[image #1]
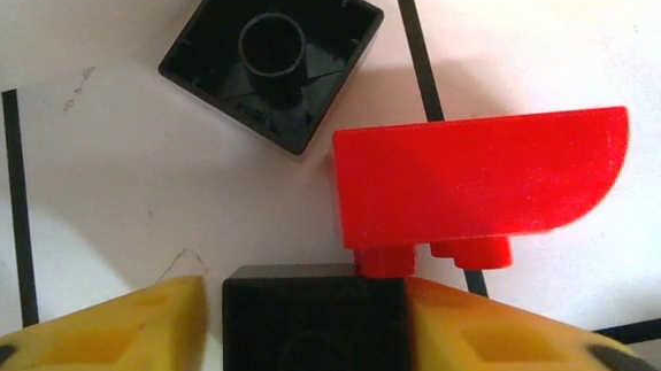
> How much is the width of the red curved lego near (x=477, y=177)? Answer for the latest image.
2.5 centimetres.
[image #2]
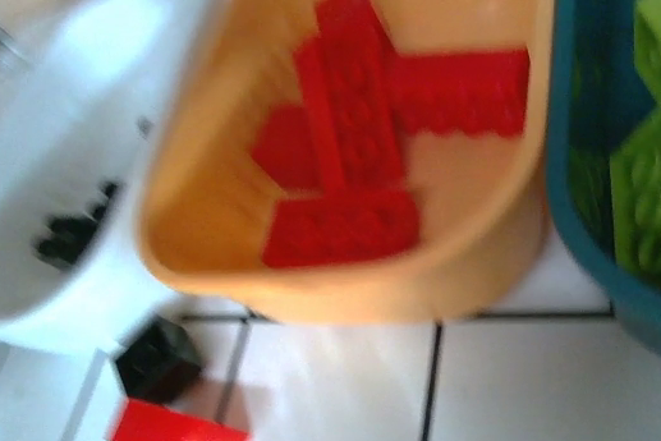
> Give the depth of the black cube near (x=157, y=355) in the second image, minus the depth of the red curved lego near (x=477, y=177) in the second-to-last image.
15.9 centimetres.
